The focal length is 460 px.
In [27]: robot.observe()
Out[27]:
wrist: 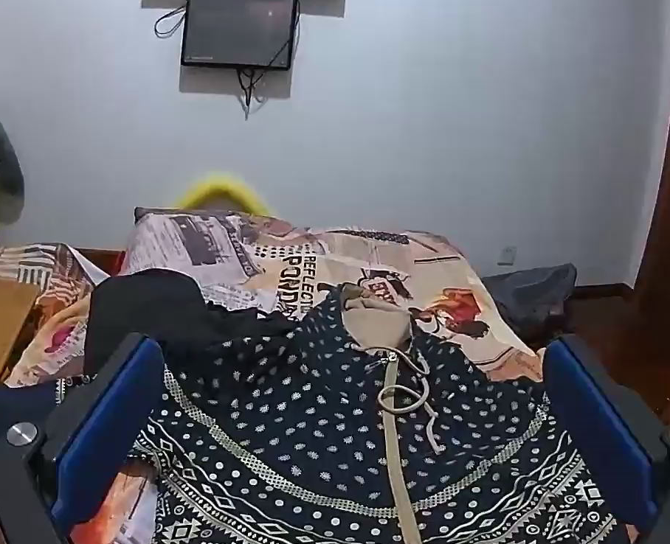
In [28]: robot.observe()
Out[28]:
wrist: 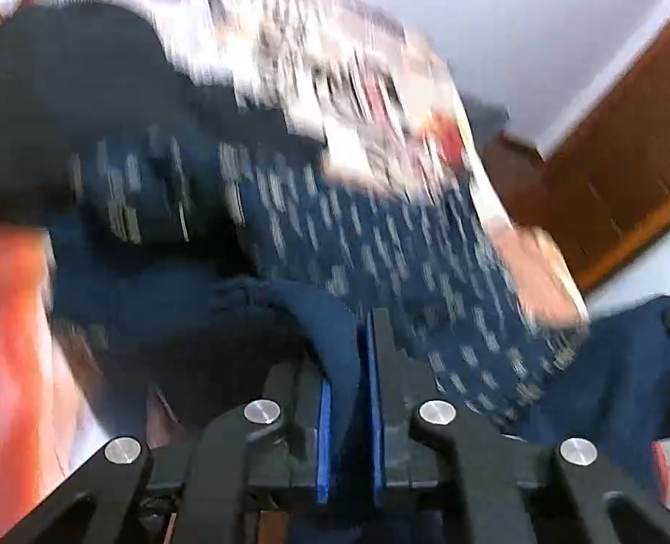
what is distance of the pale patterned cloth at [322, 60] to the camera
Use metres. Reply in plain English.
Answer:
Somewhere near 0.62 m.
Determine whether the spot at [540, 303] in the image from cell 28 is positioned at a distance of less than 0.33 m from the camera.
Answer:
Nope
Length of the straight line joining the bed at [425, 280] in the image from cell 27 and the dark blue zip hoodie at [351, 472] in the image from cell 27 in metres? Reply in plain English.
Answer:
My estimate is 0.58 m.
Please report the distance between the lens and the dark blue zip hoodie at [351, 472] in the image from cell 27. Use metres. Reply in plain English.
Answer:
Roughly 0.45 m.
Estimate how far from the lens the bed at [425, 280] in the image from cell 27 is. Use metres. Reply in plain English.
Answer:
The camera is 0.96 m from the bed at [425, 280] in the image from cell 27.
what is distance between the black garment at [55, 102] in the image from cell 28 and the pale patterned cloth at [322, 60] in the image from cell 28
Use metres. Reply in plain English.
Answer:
Around 0.45 m.
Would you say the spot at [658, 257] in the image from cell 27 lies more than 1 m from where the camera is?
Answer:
Yep
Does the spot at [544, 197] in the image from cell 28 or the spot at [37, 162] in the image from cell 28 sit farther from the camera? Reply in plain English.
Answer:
The spot at [544, 197] in the image from cell 28 is the more distant one.
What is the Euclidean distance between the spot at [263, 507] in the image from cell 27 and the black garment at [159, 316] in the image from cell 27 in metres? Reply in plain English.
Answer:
They're about 0.30 m apart.
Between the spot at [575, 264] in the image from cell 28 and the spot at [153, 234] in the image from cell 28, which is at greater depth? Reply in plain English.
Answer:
the spot at [575, 264] in the image from cell 28
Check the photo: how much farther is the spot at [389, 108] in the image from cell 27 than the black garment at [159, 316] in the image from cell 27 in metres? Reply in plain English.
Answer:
1.07 m.
